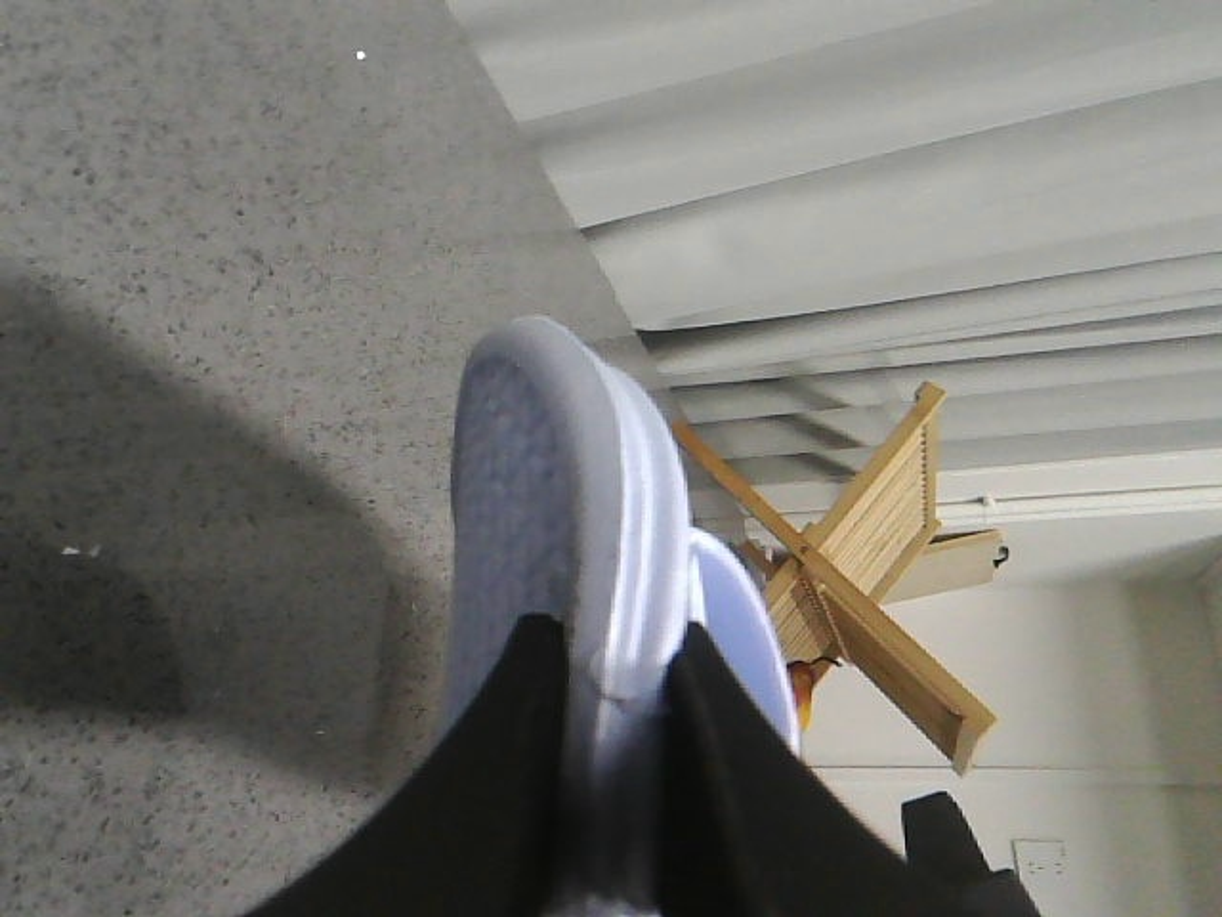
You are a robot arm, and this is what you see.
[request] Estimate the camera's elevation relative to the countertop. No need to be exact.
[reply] It's 214 mm up.
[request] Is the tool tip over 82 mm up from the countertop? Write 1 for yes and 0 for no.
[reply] 1.
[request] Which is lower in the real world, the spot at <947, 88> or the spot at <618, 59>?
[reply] It's the spot at <618, 59>.
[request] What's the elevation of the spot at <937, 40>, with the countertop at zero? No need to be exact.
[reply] It's 269 mm up.
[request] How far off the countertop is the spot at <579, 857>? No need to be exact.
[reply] It's 181 mm up.
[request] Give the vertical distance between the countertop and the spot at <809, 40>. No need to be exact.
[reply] Its height is 194 mm.
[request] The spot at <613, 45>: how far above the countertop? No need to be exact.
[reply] Its height is 79 mm.
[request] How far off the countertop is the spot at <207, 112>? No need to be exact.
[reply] Its height is 0 mm.
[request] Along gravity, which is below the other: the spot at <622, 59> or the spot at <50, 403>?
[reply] The spot at <50, 403> is lower.
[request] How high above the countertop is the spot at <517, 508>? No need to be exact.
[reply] It's 164 mm up.
